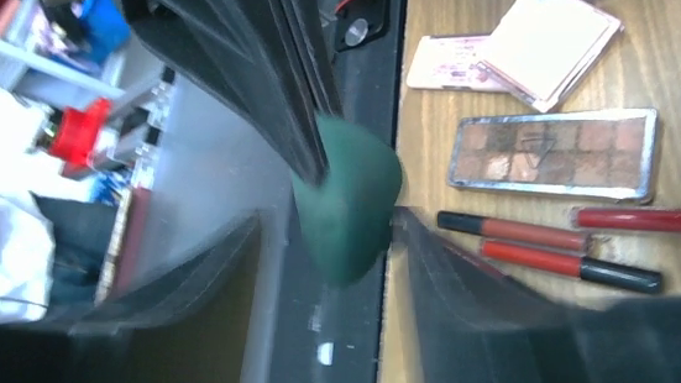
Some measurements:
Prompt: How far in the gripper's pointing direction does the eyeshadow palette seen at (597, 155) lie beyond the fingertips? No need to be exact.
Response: 10 cm

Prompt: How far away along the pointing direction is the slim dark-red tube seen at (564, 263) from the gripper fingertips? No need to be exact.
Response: 4 cm

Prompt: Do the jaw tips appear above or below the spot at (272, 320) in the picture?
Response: above

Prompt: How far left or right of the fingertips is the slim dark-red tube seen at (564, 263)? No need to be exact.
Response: right: 12 cm

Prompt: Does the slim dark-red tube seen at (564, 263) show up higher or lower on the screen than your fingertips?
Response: lower

